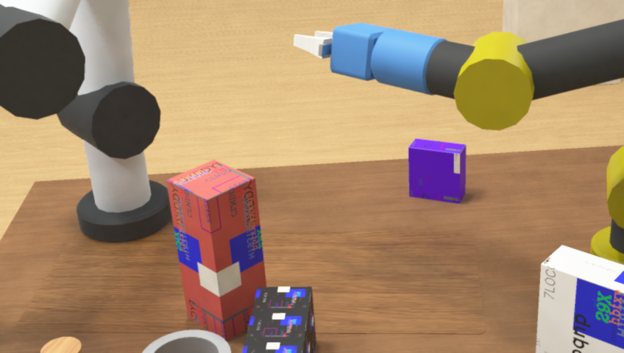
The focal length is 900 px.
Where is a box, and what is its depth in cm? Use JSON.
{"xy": [437, 170], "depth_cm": 129.1}
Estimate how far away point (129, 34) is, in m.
1.20
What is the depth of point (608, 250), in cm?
110.2
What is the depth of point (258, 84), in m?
3.71
